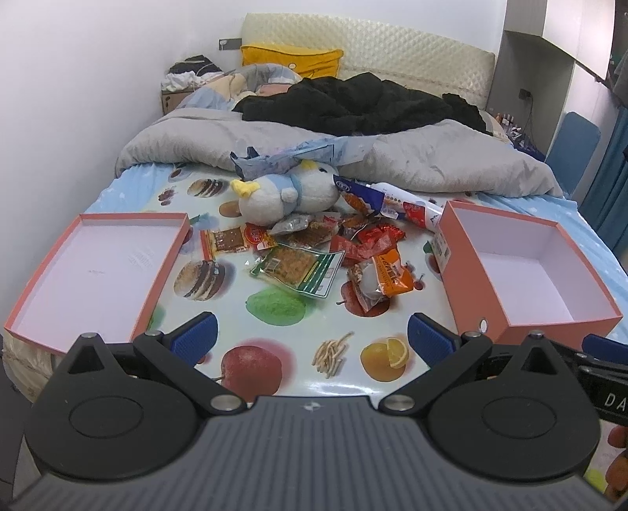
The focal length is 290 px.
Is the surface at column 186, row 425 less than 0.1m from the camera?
Yes

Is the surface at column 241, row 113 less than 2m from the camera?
Yes

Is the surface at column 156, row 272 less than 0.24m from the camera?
No

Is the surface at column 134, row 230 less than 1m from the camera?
Yes

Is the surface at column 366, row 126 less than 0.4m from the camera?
No

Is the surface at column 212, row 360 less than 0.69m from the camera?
Yes

